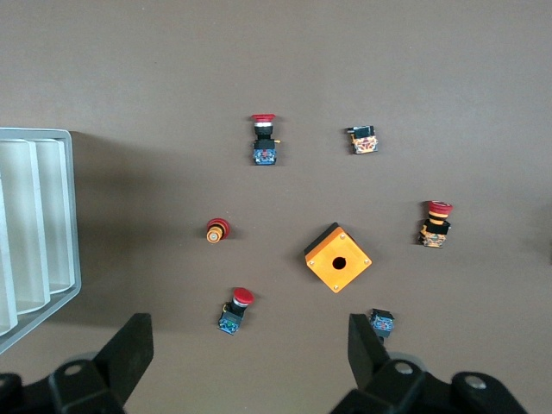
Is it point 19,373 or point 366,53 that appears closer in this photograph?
point 366,53

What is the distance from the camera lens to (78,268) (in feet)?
1.950

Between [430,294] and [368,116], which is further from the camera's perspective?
[430,294]

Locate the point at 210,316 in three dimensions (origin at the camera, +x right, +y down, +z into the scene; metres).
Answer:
(-0.127, 0.196, 0.617)

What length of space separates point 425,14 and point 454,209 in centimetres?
31.5

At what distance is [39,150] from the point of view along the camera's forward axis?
1.634ft

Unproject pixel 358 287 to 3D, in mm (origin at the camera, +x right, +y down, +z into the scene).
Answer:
(144, 139, 604)

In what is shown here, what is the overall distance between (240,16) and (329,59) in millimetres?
151

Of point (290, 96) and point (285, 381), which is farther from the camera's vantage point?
point (285, 381)

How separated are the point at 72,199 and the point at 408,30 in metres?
0.610

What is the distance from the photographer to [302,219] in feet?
1.889

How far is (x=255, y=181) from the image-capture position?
561 mm

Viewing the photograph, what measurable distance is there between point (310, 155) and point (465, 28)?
0.999ft

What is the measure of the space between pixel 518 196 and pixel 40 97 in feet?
2.655

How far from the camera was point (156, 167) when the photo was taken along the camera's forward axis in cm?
55.6

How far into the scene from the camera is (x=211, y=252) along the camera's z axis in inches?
23.19

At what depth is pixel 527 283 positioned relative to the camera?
1.979 ft

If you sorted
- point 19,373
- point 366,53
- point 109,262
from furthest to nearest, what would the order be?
point 19,373 → point 109,262 → point 366,53

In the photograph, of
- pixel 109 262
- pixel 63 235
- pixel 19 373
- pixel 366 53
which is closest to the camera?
pixel 366 53

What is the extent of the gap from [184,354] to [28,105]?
508mm

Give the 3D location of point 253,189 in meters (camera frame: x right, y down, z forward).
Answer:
(-0.043, -0.036, 0.564)

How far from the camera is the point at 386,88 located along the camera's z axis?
529 millimetres

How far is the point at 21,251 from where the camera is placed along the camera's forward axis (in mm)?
480
